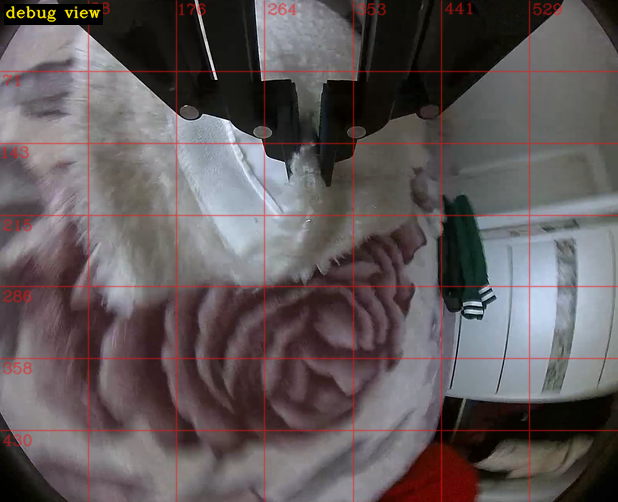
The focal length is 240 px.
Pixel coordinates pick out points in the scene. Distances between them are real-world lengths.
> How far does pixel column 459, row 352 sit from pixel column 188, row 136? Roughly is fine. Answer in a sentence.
It comes to 1500 mm.
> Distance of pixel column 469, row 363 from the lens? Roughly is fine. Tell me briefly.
Around 988 mm.
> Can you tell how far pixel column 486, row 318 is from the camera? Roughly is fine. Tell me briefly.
986 mm, roughly.
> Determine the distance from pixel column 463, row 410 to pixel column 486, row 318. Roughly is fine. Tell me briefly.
Estimated: 700 mm.
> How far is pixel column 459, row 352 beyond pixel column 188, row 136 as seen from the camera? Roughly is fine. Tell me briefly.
924 mm farther.
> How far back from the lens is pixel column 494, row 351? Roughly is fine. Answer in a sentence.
It's 899 mm away.
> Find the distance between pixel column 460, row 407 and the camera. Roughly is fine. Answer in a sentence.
The depth is 1016 mm.
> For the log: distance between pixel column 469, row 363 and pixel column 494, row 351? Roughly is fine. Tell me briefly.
About 166 mm apart.
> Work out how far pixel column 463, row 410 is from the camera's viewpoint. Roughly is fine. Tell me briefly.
About 1003 mm.
